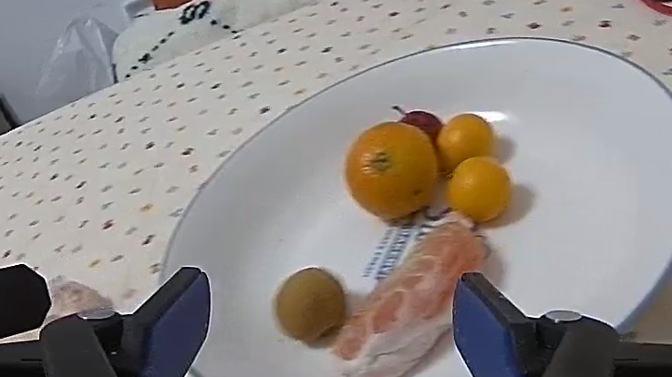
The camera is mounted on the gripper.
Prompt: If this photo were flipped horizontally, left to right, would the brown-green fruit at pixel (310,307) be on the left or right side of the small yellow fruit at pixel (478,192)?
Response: right

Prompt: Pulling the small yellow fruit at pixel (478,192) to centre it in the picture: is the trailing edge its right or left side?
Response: right

